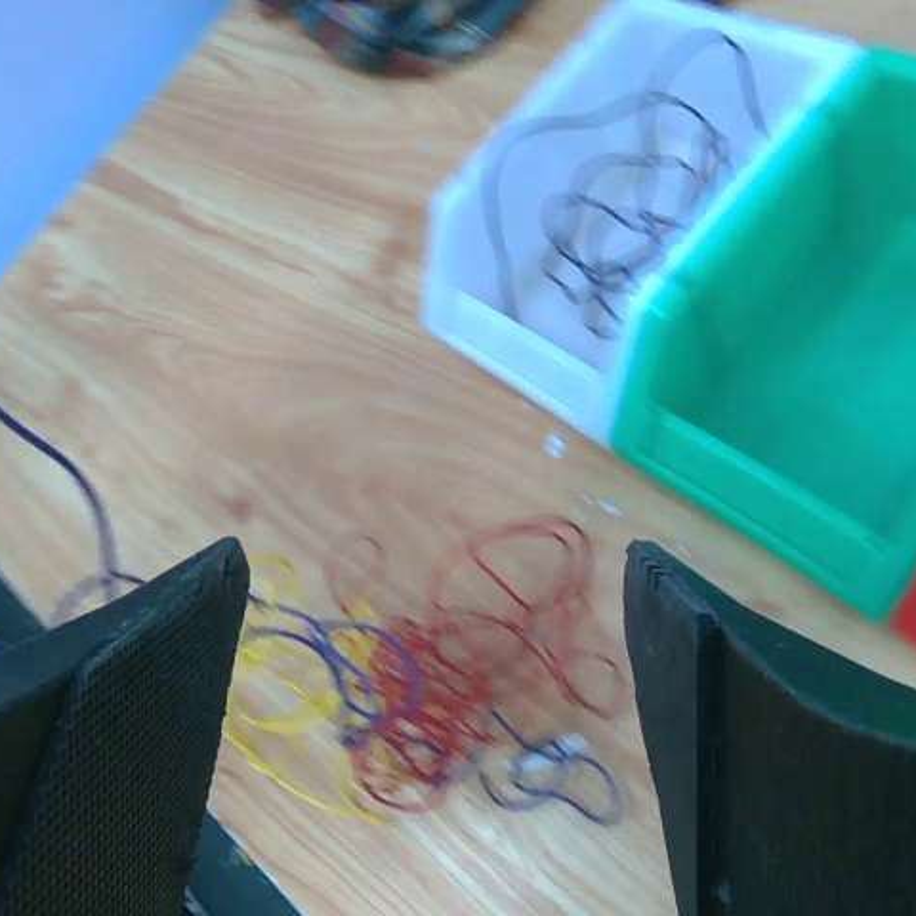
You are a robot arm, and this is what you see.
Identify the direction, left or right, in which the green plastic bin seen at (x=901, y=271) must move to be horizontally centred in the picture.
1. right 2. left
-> 2
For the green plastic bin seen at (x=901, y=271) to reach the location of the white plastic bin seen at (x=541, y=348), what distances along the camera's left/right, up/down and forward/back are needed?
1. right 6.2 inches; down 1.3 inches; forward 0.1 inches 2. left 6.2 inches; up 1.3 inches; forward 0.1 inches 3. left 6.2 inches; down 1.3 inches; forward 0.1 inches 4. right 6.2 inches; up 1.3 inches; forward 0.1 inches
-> 3
